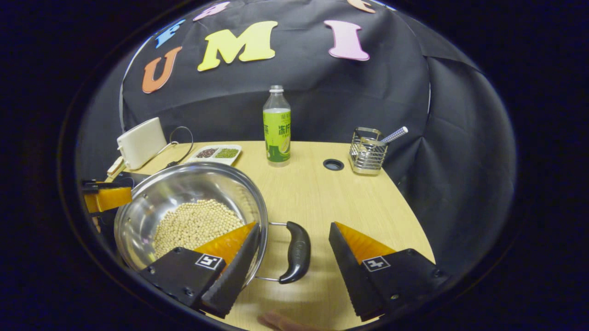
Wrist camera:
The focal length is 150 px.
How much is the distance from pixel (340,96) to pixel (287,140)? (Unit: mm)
368
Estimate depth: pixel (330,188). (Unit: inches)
11.7
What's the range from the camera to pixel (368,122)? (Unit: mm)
562
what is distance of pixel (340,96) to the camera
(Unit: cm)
51.0
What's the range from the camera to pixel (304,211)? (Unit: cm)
24.7
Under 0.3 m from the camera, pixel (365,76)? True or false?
false
